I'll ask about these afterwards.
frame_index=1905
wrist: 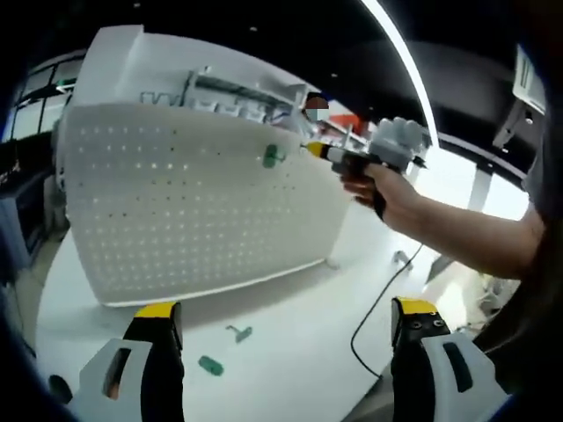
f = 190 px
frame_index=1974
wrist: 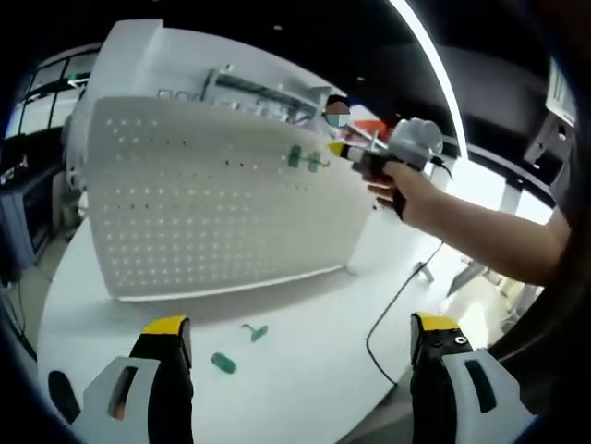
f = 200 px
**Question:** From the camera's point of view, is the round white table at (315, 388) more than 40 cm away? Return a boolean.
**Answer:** false

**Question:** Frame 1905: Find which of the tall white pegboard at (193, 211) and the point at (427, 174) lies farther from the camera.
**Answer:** the point at (427, 174)

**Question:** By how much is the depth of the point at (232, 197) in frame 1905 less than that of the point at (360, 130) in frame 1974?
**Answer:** 293.6 cm

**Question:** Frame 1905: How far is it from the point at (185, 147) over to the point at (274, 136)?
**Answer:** 16.4 cm

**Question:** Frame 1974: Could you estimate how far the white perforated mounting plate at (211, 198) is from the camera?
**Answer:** 30.7 cm

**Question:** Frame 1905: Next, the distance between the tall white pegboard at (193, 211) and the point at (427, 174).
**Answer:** 577.7 cm

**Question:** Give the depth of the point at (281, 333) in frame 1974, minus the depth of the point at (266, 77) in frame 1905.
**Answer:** -210.6 cm

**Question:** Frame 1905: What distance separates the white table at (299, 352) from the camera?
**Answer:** 29.3 cm

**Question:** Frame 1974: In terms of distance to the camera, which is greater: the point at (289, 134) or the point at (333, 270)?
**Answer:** the point at (333, 270)

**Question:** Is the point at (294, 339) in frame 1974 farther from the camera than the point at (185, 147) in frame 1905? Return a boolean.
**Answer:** true

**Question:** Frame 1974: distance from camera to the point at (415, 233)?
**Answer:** 149.7 cm

